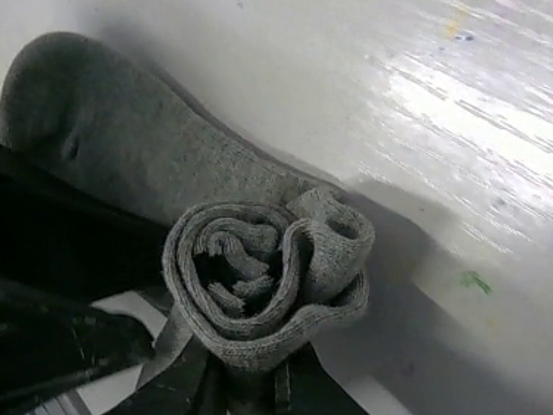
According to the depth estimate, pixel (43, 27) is 25.4 cm from the camera.
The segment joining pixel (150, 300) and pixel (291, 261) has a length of 11.3 cm.
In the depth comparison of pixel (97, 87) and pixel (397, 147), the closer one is pixel (397, 147).
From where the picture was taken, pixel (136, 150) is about 20.1 cm away.
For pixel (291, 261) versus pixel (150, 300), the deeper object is pixel (150, 300).
